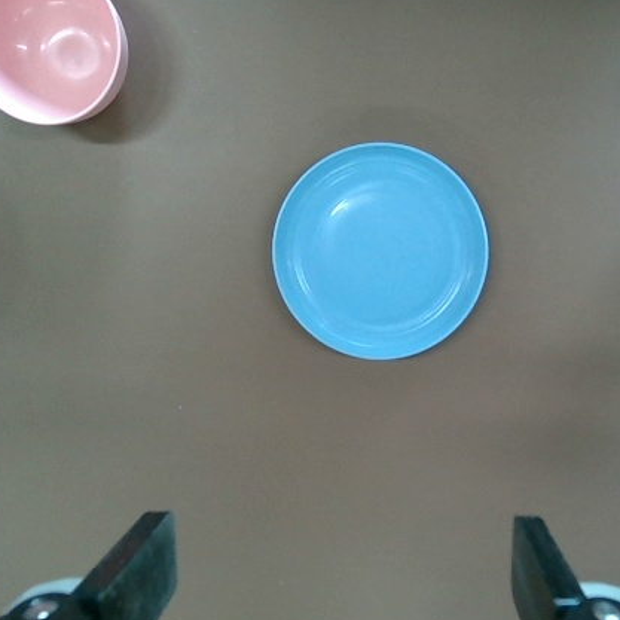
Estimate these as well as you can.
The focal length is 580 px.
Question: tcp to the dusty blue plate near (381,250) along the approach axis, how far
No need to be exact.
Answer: It's 16 inches.

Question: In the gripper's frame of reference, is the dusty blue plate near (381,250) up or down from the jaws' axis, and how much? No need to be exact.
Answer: It's 3 inches up.

